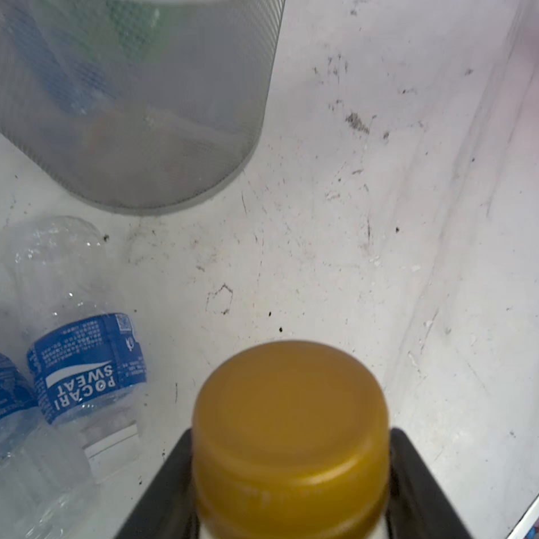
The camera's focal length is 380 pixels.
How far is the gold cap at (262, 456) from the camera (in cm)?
6.6
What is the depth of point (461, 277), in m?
0.35
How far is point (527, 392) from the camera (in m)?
0.32
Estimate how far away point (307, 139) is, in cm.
38.1
